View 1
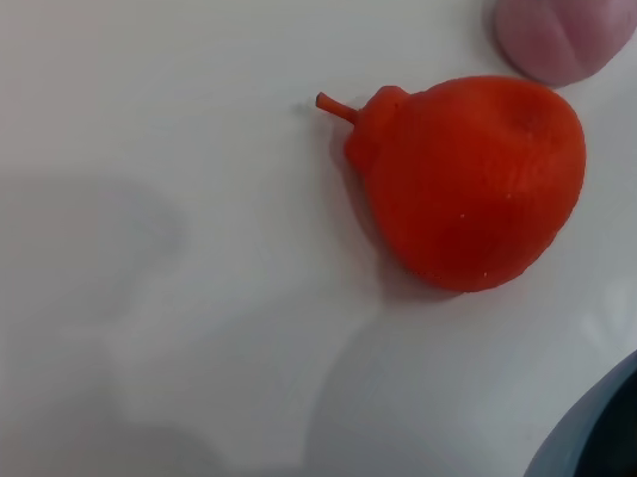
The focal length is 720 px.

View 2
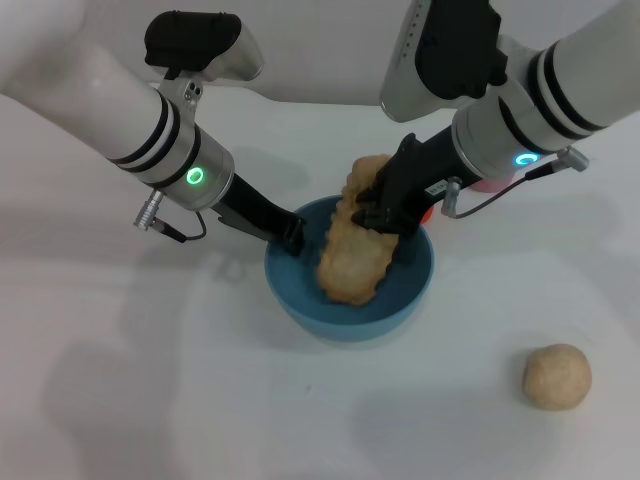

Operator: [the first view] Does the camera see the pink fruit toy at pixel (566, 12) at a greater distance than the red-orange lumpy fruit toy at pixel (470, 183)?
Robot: yes
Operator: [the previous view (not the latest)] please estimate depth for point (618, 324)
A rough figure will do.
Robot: Looks like 0.32 m.
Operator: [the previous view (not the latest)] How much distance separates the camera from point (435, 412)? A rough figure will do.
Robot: The camera is 0.27 m from point (435, 412).
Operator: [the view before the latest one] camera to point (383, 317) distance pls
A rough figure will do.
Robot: About 0.28 m from the camera.
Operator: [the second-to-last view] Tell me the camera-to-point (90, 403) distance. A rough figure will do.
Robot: Maybe 0.23 m.
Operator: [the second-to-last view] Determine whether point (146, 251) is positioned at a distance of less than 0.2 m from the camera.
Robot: no
